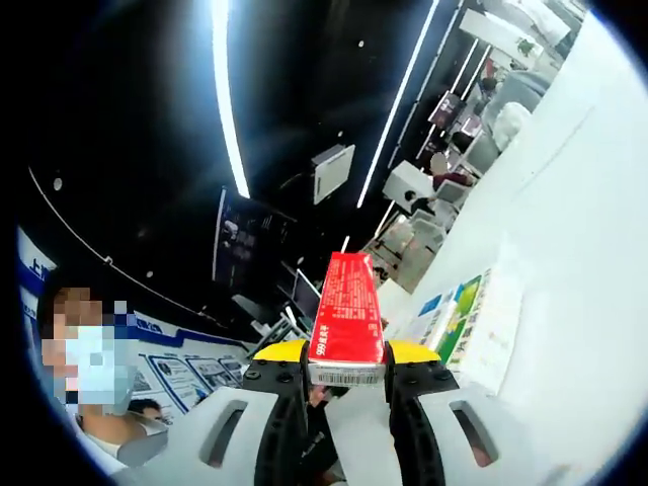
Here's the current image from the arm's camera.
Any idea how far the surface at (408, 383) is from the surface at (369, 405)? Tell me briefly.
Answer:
Best guess: 0.33 m.
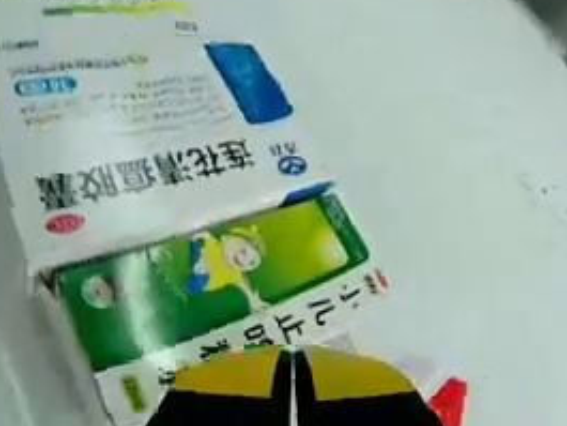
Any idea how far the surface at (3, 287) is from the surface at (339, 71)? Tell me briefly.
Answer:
Best guess: 0.29 m.
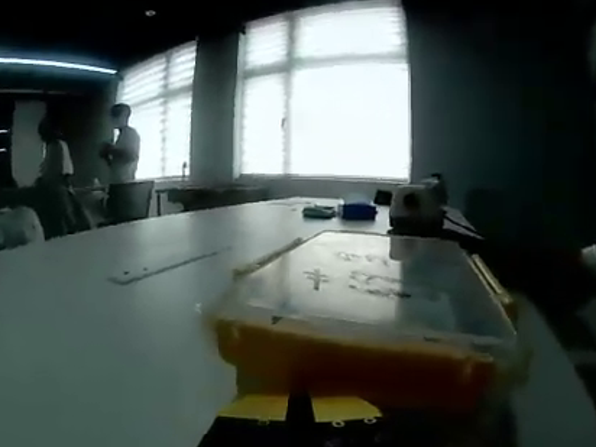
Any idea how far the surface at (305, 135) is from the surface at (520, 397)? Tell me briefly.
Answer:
Best guess: 2.87 m.
